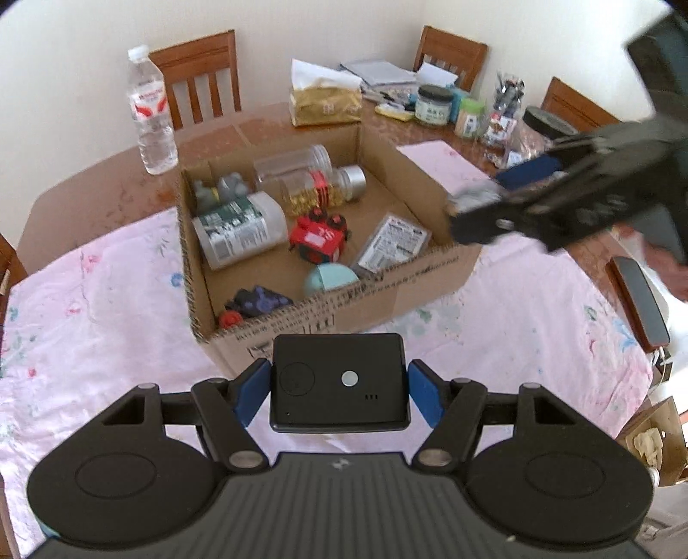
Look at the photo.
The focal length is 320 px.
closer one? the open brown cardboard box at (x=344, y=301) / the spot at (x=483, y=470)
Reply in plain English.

Weighing the open brown cardboard box at (x=344, y=301) against the spot at (x=483, y=470) for camera distance, the nearer is the spot at (x=483, y=470).

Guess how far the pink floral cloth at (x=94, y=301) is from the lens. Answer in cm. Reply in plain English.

From the lens, the pink floral cloth at (x=94, y=301) is about 28.6 centimetres away.

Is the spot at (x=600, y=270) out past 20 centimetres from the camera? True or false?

true

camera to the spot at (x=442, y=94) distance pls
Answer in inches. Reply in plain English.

Looking through the camera, the spot at (x=442, y=94) is about 20.0 inches away.

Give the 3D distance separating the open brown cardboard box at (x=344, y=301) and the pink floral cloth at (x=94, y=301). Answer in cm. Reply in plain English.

Measured in 3D, the distance from the open brown cardboard box at (x=344, y=301) to the pink floral cloth at (x=94, y=301) is 28.9 centimetres.

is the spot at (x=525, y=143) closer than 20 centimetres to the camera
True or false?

false

